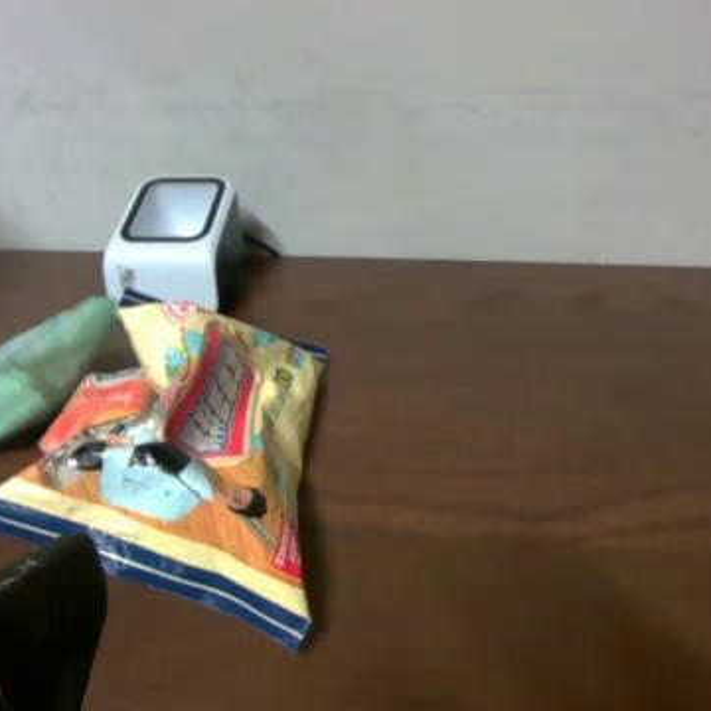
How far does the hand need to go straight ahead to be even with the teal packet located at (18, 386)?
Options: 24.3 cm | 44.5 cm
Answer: 24.3 cm
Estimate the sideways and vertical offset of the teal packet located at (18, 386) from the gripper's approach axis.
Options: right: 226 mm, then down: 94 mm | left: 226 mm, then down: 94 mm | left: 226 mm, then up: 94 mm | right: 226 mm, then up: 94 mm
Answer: left: 226 mm, then down: 94 mm
